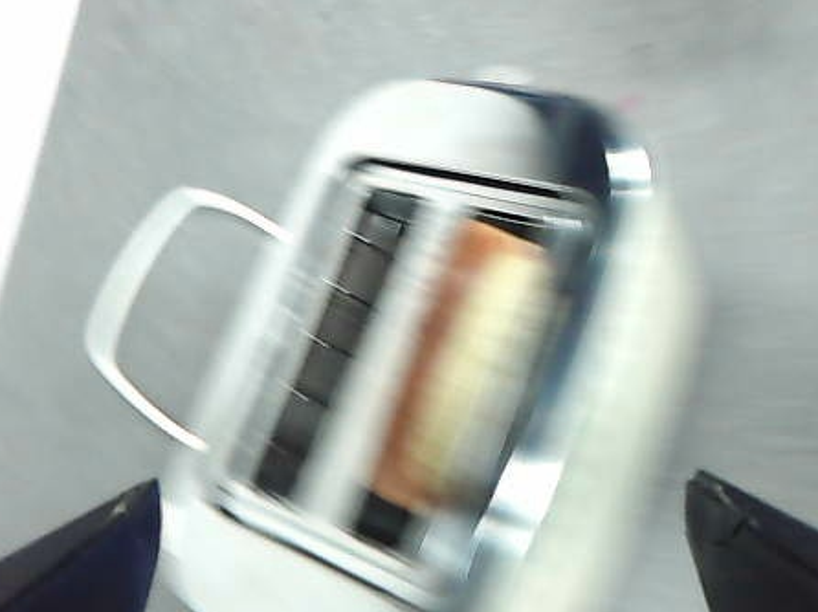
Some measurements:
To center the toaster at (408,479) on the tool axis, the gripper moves 0.7 centimetres to the left and 9.0 centimetres down.
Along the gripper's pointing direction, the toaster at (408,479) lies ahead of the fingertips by 17.0 centimetres.
